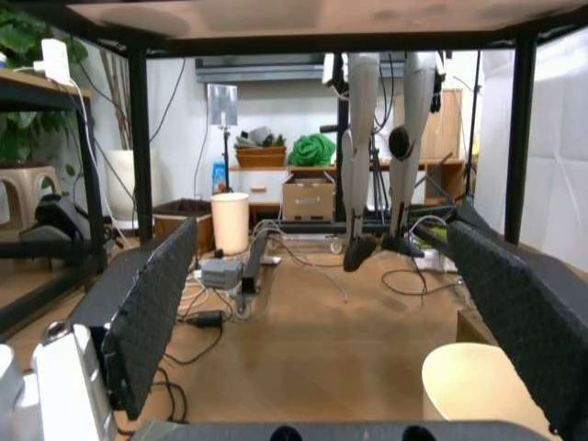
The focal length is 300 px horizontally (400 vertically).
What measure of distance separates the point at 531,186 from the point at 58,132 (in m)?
3.405

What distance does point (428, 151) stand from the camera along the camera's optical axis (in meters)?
2.231

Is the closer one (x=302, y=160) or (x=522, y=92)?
(x=522, y=92)

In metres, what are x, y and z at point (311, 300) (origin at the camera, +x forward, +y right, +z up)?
(1.337, 0.093, -0.261)

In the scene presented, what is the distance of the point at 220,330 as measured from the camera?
1.137 meters

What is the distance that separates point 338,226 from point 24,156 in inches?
86.34

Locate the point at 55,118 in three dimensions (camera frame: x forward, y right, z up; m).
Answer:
(2.249, -1.792, 0.595)

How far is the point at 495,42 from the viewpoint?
884 millimetres

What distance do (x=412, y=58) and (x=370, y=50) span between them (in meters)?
0.256

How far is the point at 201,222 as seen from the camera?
185.4 cm

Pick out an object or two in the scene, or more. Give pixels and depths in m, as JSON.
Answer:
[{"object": "plain cream bin", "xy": [473, 390], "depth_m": 0.530}]

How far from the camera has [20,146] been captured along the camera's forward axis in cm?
203.1

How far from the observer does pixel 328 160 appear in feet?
7.513

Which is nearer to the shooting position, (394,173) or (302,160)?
(394,173)

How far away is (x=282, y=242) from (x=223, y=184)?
0.698 m

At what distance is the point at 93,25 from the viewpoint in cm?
69.4

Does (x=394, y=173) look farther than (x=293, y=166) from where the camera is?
No

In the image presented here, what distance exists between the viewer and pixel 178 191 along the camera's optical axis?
264.4cm
